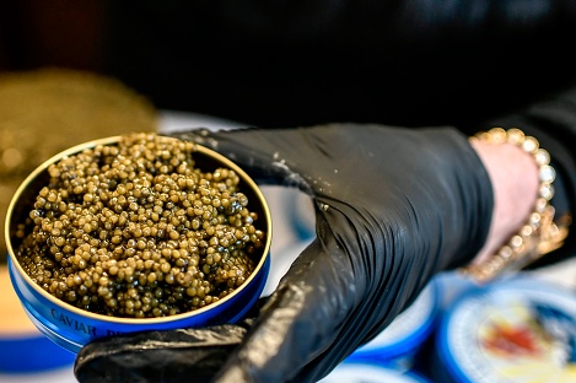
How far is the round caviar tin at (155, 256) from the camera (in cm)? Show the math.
Edge pixels: (4, 234), (272, 234)
Physical span ≈ 9.8 cm
Apparent span = 272 - 4 = 268 px
Focal length ≈ 1310 px
Distance from the camera = focal length · physical span / apparent span = 1310 · 9.8 / 268 = 47.9 cm
